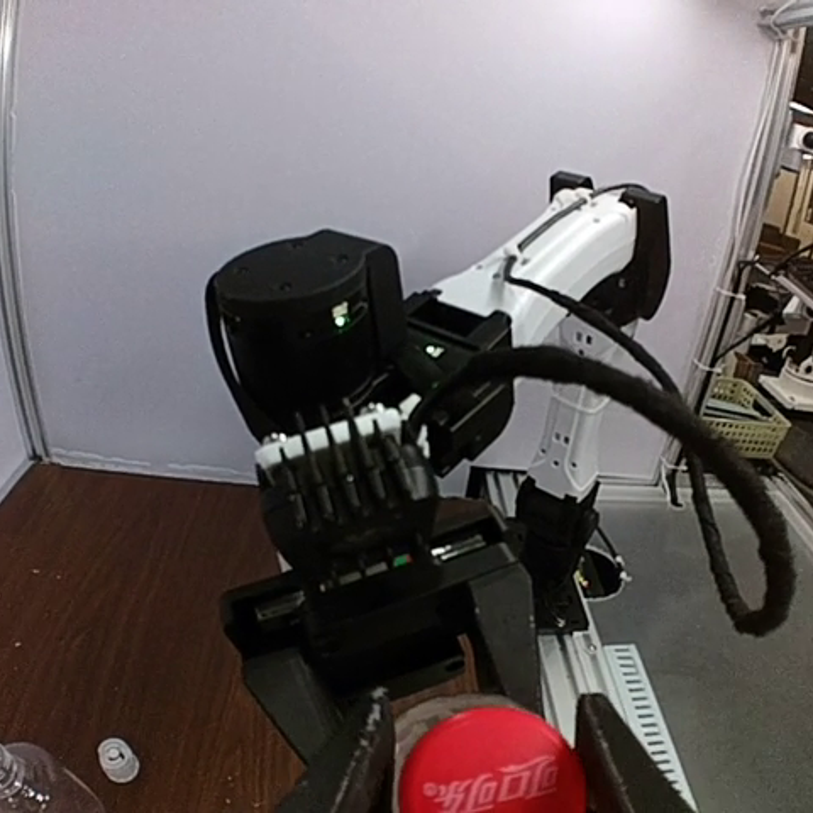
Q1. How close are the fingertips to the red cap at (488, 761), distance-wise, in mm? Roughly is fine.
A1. 17 millimeters

